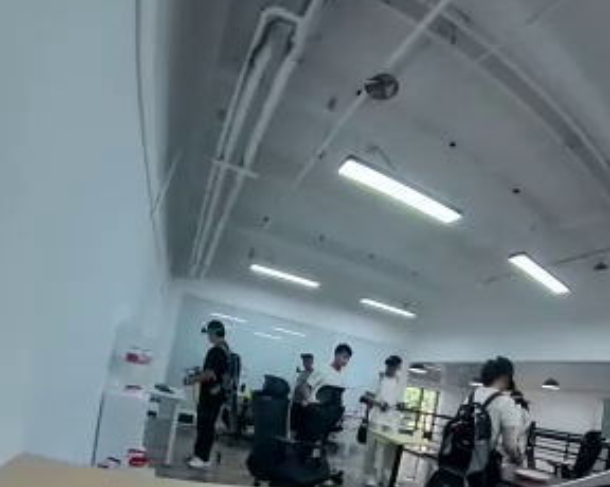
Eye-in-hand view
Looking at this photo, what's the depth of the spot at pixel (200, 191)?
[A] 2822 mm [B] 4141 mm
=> [B] 4141 mm
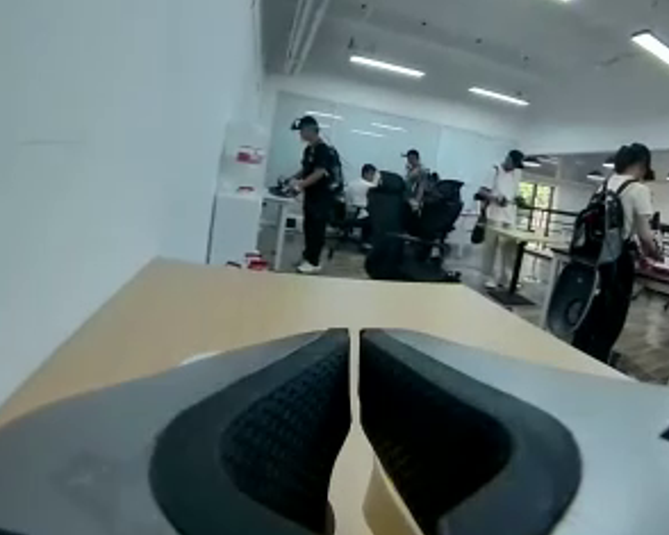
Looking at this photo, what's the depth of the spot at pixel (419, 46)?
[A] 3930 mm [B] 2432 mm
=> [A] 3930 mm
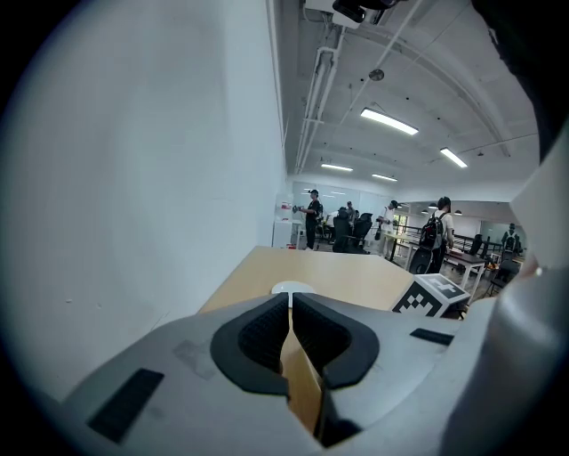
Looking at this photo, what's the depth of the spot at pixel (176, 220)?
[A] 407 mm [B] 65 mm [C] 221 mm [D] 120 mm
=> [C] 221 mm
